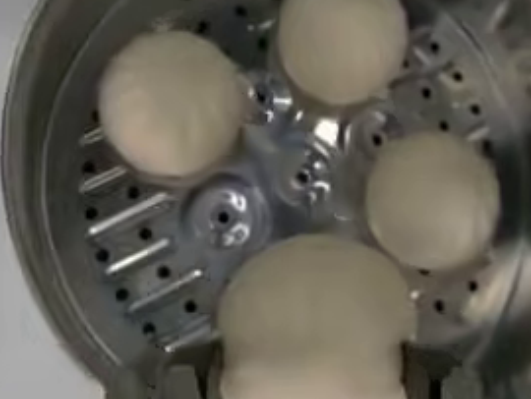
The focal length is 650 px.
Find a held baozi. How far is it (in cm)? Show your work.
Location: (313, 323)
Endpoints: (219, 326), (413, 326)
Span in pixels = 413 − 219 = 194 px
Real span ≈ 7.2 cm
Depth = focal length × real span ÷ span in pixels = 650 × 7.2 ÷ 194 = 24.1 cm
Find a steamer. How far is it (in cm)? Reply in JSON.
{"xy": [40, 136], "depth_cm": 31.1}
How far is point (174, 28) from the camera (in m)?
0.37
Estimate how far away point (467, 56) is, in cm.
37.7
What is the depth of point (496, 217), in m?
0.35
